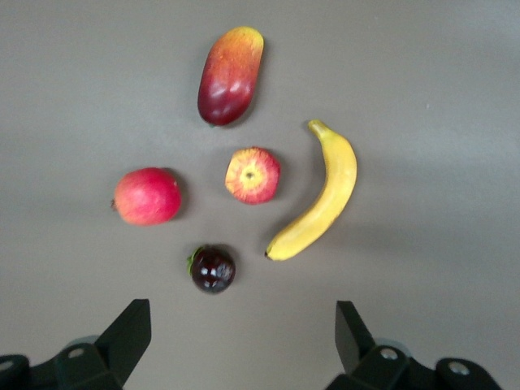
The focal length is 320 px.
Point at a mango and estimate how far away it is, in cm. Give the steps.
Position in the image: (231, 75)
Edges: (218, 125), (241, 27)
Size in pixels = sqrt((241 - 218)**2 + (125 - 27)**2) = 101 px
Actual size ~ 11.5 cm
Depth = focal length * actual size / size in pixels = 320 * 11.5 / 101 = 36.4 cm
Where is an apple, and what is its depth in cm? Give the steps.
Position in the image: (253, 174)
Edges: (245, 202), (260, 148)
Size in pixels = sqrt((260 - 245)**2 + (202 - 148)**2) = 56 px
Actual size ~ 6.6 cm
Depth = focal length * actual size / size in pixels = 320 * 6.6 / 56 = 37.7 cm
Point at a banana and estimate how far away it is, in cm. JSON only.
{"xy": [335, 195], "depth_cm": 38.8}
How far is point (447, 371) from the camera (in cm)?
9.5
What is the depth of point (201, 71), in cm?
41.3
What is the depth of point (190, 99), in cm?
41.9
